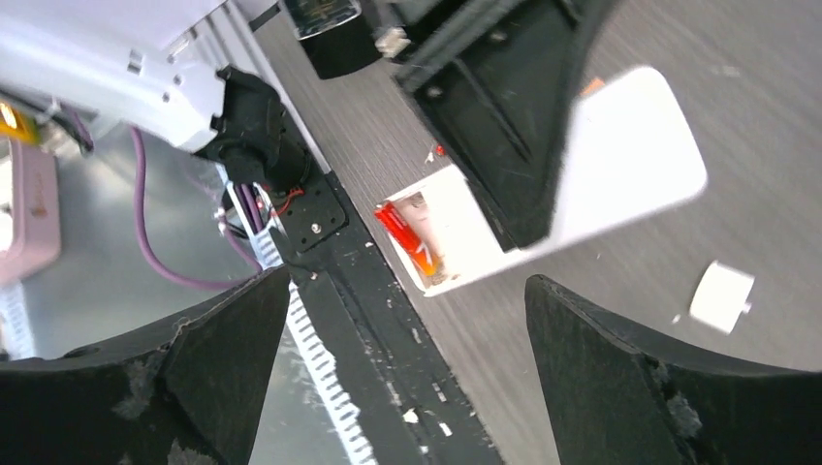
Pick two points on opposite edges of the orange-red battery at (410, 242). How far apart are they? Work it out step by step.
Actual size ≈ 4.3 cm
Edges: (378, 205), (437, 273)
Apparent size = √((437 - 378)² + (273 - 205)²) = 90 px
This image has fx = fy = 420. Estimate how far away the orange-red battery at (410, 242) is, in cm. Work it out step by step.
Depth = focal length · actual size / apparent size = 420 · 4.3 / 90 = 20.1 cm
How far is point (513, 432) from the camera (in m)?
0.368
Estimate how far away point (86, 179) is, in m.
0.598
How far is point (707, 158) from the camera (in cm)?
37.9
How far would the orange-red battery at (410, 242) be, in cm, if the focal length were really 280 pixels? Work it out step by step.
Depth = focal length · actual size / apparent size = 280 · 4.3 / 90 = 13.4 cm
